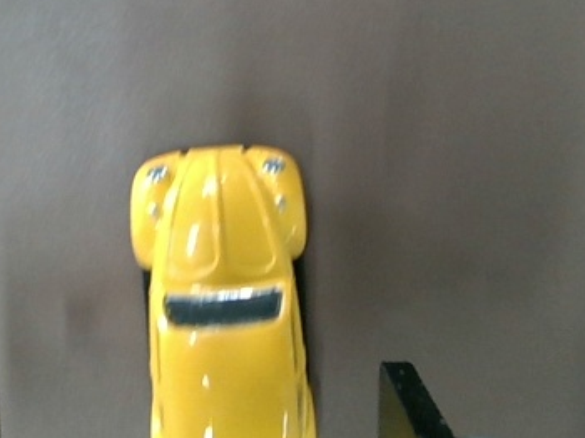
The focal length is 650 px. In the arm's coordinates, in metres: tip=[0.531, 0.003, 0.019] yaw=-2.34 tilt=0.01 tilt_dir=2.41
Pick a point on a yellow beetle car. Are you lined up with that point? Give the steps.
Yellow beetle car: pixel (216, 213)
Going straight down, the gripper lands at: (190, 374)
Error right in the picture ≈ 0.007 m
Error up in the picture ≈ 0.040 m
Picture right, in the arm's axes = (cos(yaw), sin(yaw)) = (cos(-2.34), sin(-2.34)) = (-0.696, -0.718)
Picture up, in the arm's axes = (-sin(yaw), cos(yaw)) = (0.718, -0.696)
Move = error right × picture right + error up × picture up = 0.007 × (-0.696, -0.718) + 0.040 × (0.718, -0.696) = (0.024, -0.033) m
Goal = tip + move = (0.531, 0.003) + (0.024, -0.033) = (0.555, -0.030) m
Distance to move = √(0.024² + (-0.033)²) = 0.041 m
Lined up (within 0.02 m)? 0.041 ≥ 0.02, so no
